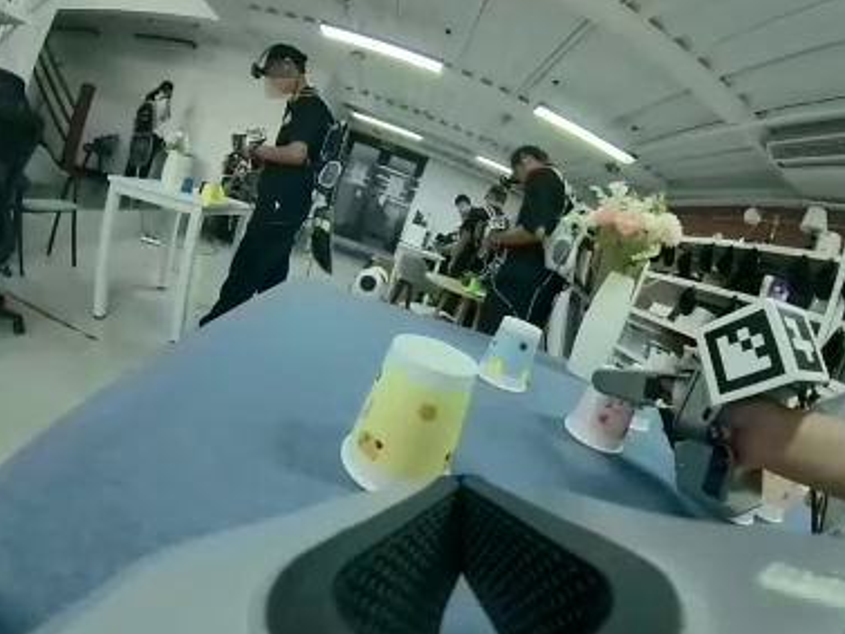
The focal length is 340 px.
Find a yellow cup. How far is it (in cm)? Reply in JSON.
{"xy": [411, 408], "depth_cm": 17.7}
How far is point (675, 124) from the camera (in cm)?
281.7
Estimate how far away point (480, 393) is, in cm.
39.0
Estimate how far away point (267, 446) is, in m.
0.180
